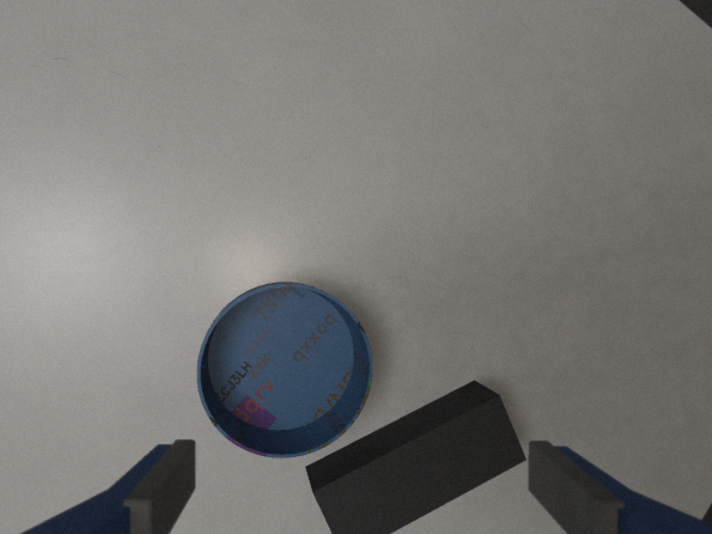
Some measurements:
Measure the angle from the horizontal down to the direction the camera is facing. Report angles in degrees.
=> 77
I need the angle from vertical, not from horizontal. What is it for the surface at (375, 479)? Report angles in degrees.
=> 90
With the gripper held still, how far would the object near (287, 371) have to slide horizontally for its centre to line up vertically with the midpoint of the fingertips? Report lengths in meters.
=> 0.011
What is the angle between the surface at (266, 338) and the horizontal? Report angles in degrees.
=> 0
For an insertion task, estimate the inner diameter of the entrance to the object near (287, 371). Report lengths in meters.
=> 0.085
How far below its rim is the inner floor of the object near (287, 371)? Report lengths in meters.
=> 0.030
